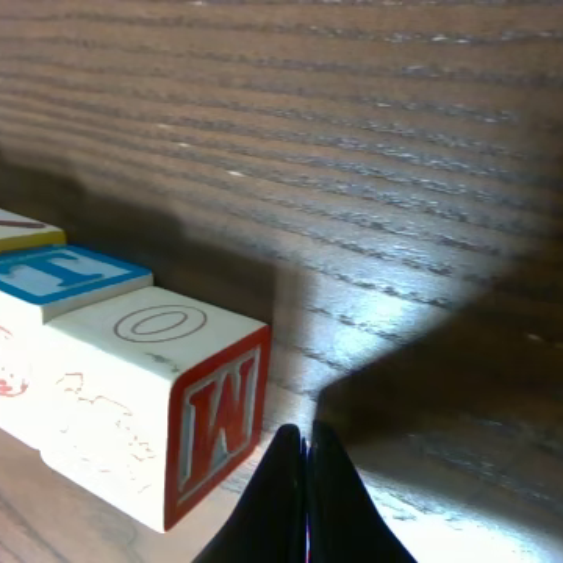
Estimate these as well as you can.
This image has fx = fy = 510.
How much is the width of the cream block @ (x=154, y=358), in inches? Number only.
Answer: 1.7
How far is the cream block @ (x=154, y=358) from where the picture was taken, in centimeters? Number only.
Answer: 8.1
